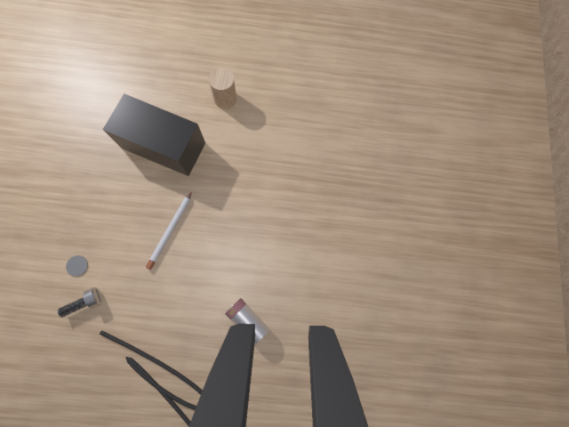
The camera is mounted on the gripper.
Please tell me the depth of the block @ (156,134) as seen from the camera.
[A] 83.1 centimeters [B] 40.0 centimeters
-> [B] 40.0 centimeters
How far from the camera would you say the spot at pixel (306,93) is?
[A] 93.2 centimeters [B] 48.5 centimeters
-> [B] 48.5 centimeters
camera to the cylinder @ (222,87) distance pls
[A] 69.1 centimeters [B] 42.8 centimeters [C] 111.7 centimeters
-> [B] 42.8 centimeters
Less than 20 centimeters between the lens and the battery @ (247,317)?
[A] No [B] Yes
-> [A] No
